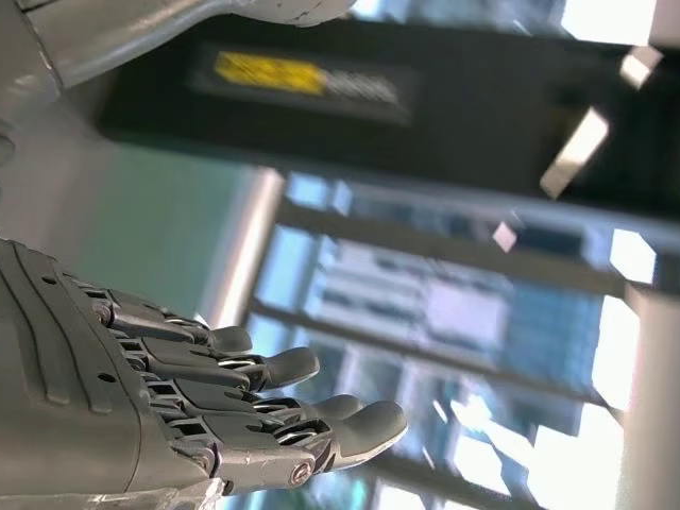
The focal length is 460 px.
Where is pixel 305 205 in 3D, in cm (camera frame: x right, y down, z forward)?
(-19.2, -26.7, 248.4)

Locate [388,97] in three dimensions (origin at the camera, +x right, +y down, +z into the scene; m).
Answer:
(0.039, -0.131, 0.386)

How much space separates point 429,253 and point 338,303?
0.526 metres

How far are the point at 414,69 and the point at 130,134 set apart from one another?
26.6 cm

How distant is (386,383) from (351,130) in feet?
6.545

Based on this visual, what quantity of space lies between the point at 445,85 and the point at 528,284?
2048mm

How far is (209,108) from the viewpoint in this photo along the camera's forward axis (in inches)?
16.08

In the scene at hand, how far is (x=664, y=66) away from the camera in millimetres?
365

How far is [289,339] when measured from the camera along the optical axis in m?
2.333

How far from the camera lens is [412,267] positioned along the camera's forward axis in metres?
2.357

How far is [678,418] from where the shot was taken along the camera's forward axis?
194.0cm

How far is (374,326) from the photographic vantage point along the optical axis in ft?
7.585

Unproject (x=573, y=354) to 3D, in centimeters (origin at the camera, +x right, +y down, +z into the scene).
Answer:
(103.7, 44.6, 213.0)

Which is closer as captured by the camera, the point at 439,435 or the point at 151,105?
the point at 151,105

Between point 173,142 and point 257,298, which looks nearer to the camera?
point 173,142

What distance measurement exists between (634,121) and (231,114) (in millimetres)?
320

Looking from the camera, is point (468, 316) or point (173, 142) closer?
point (173, 142)

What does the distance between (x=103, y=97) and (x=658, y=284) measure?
236.3 cm

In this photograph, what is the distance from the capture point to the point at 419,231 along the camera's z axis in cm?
240.0

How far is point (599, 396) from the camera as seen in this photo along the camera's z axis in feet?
6.864

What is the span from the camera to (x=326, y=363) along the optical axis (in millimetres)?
2290
